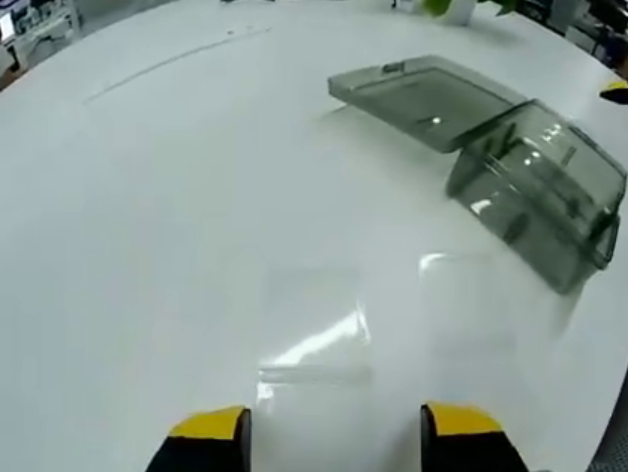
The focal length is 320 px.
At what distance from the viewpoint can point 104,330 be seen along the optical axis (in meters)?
0.140

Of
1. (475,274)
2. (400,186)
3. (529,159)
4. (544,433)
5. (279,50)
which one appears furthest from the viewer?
(279,50)

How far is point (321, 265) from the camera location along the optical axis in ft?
0.549

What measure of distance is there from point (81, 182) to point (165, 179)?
89 millimetres

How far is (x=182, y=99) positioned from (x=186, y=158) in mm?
104

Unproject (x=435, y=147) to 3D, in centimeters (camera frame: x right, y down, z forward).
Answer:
(7.7, -5.8, 18.7)

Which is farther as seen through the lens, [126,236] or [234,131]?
[234,131]

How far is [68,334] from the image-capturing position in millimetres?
137

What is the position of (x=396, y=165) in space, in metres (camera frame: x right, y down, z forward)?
(0.058, -0.052, 0.218)

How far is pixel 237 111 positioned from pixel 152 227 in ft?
0.435

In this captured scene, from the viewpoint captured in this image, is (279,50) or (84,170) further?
(279,50)

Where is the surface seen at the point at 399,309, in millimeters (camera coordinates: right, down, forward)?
(43, 37, 153)

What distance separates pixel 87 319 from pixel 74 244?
63 mm

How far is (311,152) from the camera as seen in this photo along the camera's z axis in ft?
0.736

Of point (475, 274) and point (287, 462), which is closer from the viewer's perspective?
point (287, 462)

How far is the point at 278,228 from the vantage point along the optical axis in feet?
0.597

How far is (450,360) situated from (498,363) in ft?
0.096

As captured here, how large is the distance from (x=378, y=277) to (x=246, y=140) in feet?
0.480

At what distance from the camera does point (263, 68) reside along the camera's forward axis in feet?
1.043

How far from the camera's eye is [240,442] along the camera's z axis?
81mm

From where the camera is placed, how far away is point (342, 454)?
0.364 feet

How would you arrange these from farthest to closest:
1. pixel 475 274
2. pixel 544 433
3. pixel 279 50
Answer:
pixel 279 50 → pixel 475 274 → pixel 544 433

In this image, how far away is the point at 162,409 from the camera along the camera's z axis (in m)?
0.119
